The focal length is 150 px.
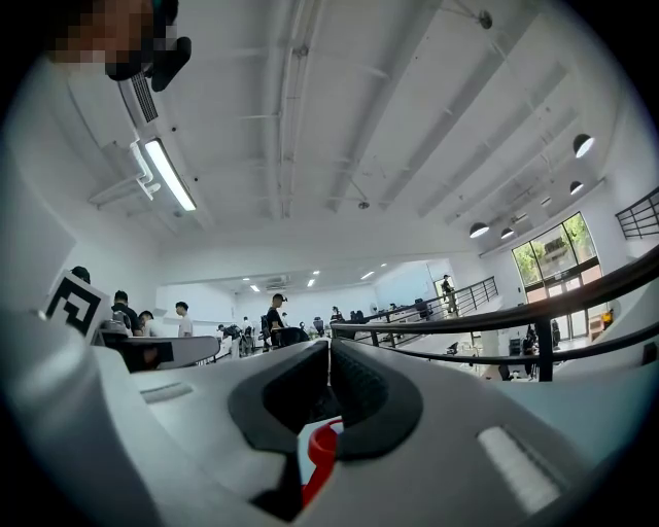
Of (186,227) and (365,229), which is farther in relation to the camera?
(365,229)

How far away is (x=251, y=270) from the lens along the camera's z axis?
3044 millimetres

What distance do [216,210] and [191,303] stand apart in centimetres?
285.2

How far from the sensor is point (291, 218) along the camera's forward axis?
365.3 cm

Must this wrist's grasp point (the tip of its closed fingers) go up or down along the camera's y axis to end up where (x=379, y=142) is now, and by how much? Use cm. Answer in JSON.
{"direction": "up", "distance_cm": 225.0}

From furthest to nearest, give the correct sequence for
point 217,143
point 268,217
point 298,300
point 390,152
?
1. point 298,300
2. point 268,217
3. point 390,152
4. point 217,143

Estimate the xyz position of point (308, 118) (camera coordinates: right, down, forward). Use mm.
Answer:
(-282, -2071, 1762)

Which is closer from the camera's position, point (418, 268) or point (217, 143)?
point (217, 143)

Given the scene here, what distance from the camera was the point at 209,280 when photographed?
2.770 meters

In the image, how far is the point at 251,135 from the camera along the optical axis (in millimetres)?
1713

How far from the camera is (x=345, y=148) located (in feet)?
7.814

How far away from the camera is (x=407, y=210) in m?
4.571

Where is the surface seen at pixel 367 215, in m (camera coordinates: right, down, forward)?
(1.118, -1.351, 4.294)

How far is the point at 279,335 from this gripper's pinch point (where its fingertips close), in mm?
1151

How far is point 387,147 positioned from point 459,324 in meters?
3.150

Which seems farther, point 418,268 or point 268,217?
point 418,268

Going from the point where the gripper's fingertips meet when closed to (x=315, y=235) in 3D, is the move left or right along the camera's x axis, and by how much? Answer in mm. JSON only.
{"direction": "left", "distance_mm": 291}

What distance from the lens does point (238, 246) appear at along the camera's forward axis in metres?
3.125

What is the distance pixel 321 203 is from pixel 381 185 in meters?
1.519

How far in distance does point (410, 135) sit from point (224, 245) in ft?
14.368

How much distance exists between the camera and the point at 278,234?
11.302 feet

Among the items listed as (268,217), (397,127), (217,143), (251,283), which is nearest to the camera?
(217,143)

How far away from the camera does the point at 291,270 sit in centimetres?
327.1

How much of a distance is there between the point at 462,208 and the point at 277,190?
5929mm

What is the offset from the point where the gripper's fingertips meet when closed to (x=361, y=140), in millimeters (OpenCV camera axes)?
(585, -2141, 2125)

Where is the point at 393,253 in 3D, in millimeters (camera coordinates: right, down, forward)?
(1826, -249, 4131)

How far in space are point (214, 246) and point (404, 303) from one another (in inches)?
275.07
